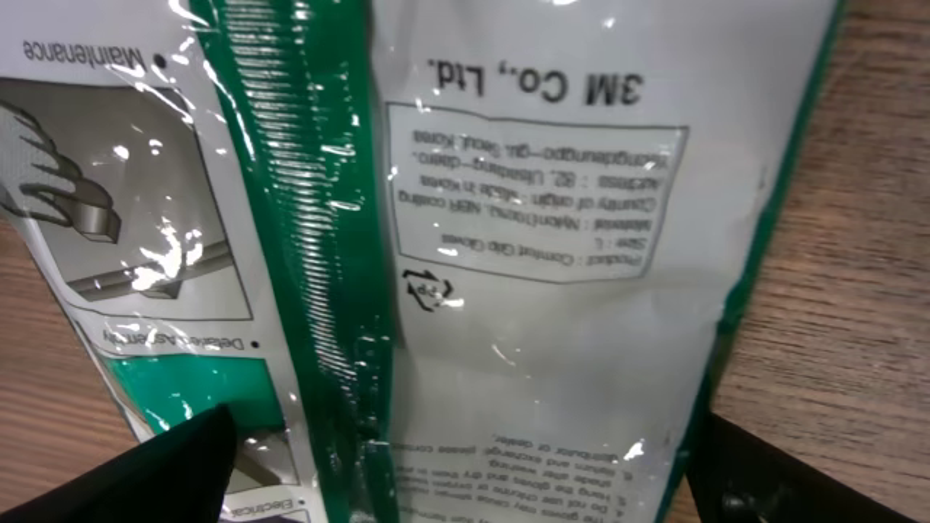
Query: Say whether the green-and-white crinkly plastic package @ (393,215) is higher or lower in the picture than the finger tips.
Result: higher
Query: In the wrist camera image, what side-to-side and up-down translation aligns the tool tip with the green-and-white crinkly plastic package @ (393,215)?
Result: 0.4 in left; 1.9 in up
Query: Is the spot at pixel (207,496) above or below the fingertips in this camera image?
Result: below
